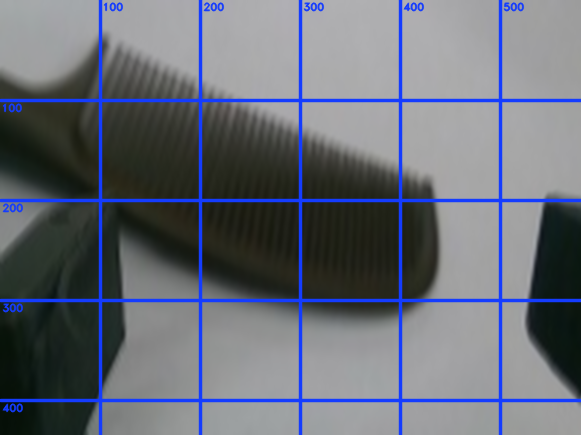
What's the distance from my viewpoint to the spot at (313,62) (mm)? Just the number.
202
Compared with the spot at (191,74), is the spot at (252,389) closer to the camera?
Yes
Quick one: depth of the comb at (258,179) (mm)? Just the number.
167
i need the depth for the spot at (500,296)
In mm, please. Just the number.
190
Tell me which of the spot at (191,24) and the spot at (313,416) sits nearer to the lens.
spot at (313,416)
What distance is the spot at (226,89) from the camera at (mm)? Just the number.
182
